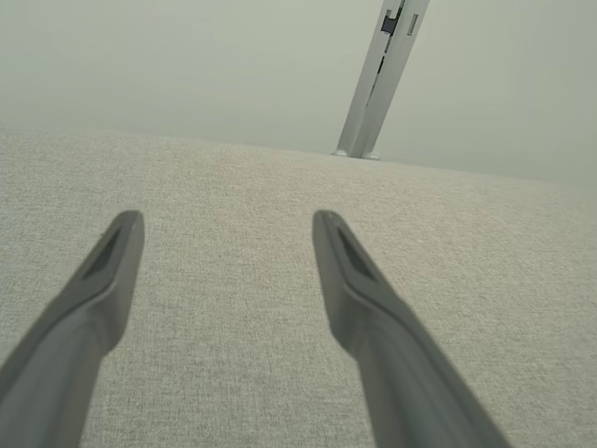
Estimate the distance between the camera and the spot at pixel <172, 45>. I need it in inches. Depth: 25.9 inches.
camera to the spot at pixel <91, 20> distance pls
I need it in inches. Around 23.6 inches.
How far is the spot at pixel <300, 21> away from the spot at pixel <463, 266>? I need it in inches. Best guess: 20.1 inches.
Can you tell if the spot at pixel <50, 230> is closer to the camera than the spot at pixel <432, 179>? yes
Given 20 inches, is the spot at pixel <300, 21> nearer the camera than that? no
